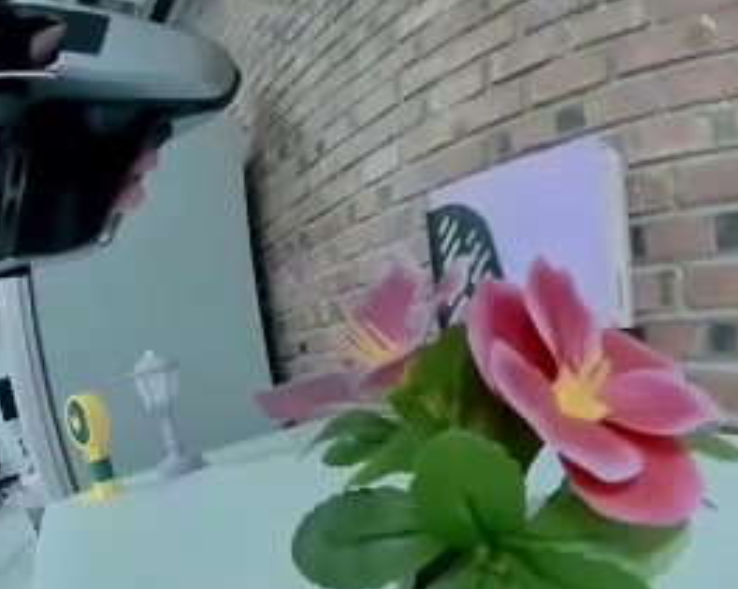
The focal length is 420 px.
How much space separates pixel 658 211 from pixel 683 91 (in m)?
0.147

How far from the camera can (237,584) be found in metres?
0.245

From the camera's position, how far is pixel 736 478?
0.237 meters

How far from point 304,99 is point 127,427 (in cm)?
79.5

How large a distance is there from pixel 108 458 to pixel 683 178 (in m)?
0.834

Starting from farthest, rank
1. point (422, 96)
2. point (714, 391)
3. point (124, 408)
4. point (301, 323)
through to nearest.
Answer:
point (301, 323) → point (124, 408) → point (422, 96) → point (714, 391)

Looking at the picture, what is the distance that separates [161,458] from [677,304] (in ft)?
3.267

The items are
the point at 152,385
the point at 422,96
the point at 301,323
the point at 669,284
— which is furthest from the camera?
the point at 301,323

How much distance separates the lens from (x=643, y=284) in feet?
1.464

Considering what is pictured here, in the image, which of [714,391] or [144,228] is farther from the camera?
[144,228]

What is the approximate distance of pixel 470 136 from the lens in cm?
66.3

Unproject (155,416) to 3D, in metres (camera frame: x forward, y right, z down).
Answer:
(0.898, -0.467, 0.230)

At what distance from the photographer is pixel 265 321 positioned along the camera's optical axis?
1.242 metres

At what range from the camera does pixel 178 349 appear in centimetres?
96.1

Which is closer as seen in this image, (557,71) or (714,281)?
(714,281)

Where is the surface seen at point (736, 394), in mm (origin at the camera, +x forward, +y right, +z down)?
(348, 397, 80)

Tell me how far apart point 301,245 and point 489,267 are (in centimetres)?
61.4

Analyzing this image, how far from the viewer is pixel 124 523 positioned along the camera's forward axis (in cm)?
42.6

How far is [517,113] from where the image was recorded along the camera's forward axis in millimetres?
594

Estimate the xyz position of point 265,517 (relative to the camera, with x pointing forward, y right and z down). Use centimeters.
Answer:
(36.7, -10.7, 19.7)

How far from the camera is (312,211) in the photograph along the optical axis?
39.74 inches

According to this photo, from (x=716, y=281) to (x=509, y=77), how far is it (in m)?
0.405

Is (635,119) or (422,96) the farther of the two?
(422,96)
